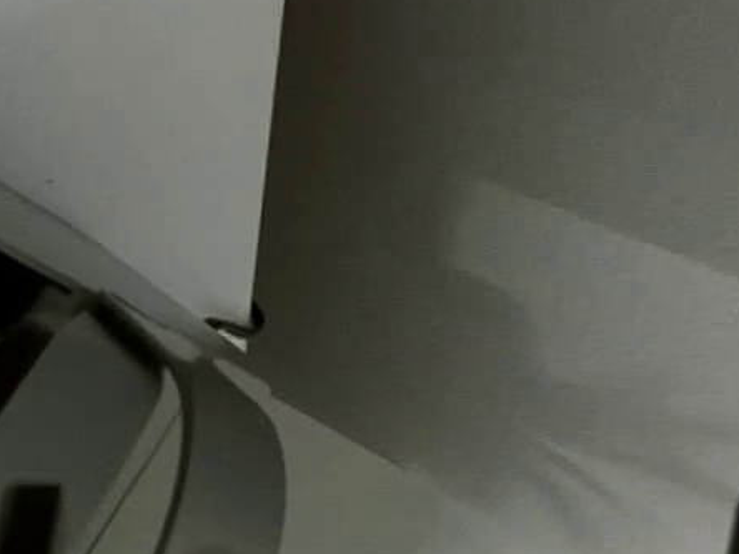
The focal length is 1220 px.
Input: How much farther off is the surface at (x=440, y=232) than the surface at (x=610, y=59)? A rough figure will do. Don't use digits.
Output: Fifteen centimetres.
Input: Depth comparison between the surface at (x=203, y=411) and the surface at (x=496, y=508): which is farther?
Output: The surface at (x=496, y=508).
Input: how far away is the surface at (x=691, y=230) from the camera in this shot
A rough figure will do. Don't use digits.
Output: Seventy-three centimetres.
